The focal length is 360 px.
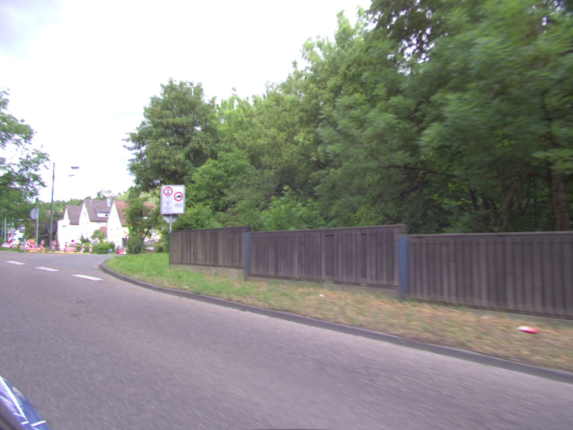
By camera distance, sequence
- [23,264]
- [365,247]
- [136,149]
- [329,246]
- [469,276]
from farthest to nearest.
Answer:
[136,149] > [23,264] > [329,246] > [365,247] > [469,276]

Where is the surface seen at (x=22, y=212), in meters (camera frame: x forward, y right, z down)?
(31.97, -23.34, -0.23)

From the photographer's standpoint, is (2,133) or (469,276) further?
(2,133)

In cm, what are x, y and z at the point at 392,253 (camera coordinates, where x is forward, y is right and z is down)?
(558, 167, 59)

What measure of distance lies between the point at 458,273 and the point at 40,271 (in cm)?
1237

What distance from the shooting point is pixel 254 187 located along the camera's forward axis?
2895cm

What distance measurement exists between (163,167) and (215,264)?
20.7 meters

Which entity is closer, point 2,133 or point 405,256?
point 405,256

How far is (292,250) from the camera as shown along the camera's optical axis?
286 inches

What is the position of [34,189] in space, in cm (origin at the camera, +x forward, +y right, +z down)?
(3474, -2417, -241)

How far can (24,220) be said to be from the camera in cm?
3178

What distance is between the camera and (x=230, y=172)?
2856cm

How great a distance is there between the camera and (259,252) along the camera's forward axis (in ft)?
26.0

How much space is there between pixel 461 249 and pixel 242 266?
4985 millimetres

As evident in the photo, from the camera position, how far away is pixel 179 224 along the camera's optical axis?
24.1 m

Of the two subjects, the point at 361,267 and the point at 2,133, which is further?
the point at 2,133

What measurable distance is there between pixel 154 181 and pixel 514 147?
2688 cm

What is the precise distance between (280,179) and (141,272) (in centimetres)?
2188

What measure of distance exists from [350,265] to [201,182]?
23684 mm

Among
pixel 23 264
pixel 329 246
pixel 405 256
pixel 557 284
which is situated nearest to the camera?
pixel 557 284

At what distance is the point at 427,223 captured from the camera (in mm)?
12779

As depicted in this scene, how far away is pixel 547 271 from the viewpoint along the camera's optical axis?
13.7 ft

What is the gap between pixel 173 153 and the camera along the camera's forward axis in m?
28.9
